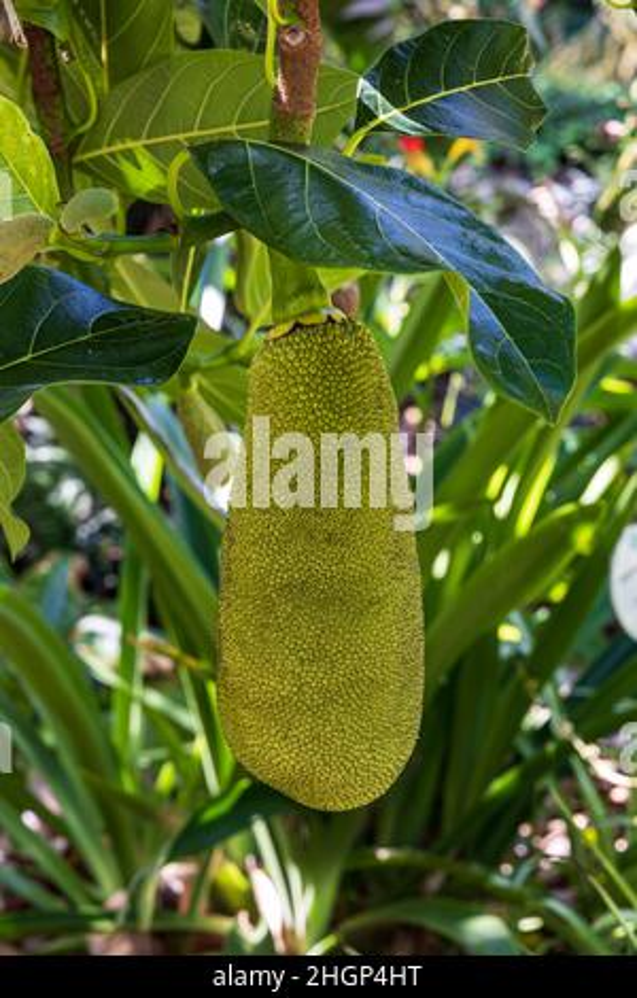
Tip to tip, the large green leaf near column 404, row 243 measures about 7.9 inches.
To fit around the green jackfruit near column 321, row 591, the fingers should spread 4.2 inches.
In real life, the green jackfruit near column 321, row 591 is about 10.3 inches long.
